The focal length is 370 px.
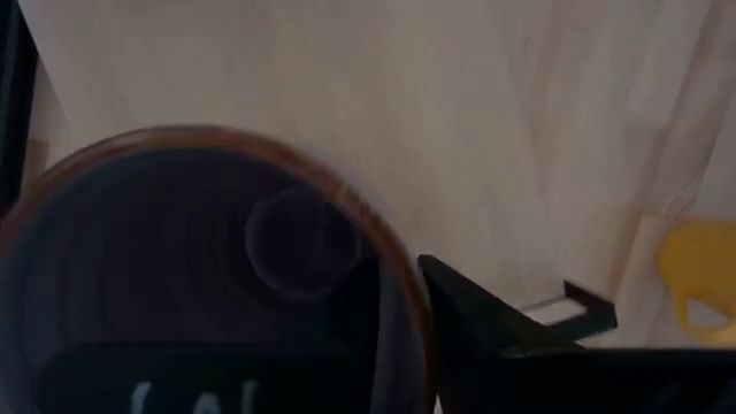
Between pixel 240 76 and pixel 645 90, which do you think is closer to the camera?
pixel 240 76

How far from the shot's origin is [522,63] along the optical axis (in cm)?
30.9

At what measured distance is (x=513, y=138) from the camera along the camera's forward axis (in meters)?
0.165

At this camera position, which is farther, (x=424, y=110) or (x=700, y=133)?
(x=700, y=133)

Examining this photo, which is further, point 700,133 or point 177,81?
point 700,133

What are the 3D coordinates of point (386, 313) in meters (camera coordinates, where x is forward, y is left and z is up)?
(0.083, -0.004, -0.023)

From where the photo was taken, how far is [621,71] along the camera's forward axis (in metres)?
0.318

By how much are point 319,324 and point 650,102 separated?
0.381 m

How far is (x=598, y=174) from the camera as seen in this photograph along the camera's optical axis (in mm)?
328

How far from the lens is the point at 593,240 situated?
33.6 centimetres

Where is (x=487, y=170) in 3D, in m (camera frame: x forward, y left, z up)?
(0.165, -0.052, 0.018)

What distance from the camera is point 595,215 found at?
1.092 ft

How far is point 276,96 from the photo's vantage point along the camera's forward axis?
151mm

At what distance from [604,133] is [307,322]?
0.347 m

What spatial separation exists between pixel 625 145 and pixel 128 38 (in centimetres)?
36.9

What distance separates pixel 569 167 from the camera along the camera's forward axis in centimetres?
32.5

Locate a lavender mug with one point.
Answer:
[207, 276]

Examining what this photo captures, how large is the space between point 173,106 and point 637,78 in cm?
36.3
